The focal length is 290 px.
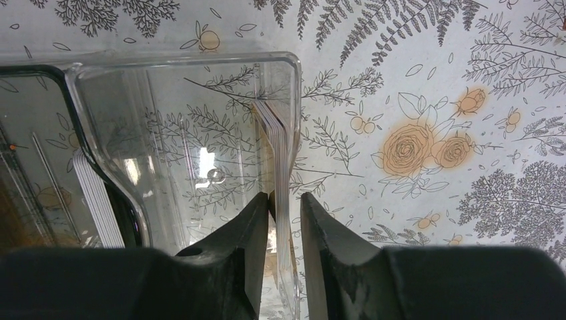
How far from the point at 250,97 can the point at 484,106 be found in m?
0.171

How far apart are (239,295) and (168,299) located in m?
0.030

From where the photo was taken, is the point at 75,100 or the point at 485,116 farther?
the point at 485,116

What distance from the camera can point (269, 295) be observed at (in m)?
0.251

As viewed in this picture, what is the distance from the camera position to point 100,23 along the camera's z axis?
14.4 centimetres

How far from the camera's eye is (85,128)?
102mm

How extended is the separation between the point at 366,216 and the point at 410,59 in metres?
0.121

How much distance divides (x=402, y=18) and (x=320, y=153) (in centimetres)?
9.7

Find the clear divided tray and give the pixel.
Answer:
[180,61]

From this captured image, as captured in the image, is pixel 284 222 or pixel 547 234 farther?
pixel 547 234

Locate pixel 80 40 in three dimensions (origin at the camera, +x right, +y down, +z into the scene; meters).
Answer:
(-0.105, -0.063, 0.146)

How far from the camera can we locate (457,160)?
0.744 feet

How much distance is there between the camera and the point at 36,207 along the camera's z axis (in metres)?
0.178

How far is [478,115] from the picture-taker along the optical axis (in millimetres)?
212

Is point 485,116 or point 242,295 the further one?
point 485,116

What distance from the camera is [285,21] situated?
0.526 ft

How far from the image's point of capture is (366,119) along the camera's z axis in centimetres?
19.6

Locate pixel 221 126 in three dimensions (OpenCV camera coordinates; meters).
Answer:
(-0.040, -0.023, 0.179)
